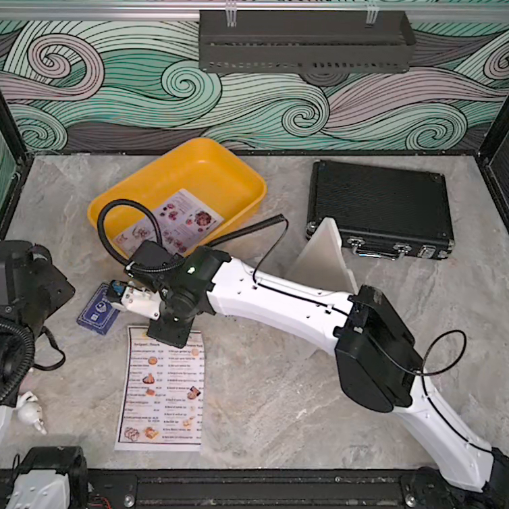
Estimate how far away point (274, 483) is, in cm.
77.8
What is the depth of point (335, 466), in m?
0.785
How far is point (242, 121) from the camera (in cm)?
121.2
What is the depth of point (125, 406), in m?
0.847
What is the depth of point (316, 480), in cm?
77.9
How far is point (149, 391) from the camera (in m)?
0.860
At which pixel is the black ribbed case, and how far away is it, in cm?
(337, 189), 106.8 cm
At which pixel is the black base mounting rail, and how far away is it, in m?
(258, 499), 0.761 m
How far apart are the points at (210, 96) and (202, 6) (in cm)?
24.5
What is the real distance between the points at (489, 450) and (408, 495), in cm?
17.3
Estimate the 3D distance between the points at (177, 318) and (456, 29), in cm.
81.7
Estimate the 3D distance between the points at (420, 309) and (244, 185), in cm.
45.5
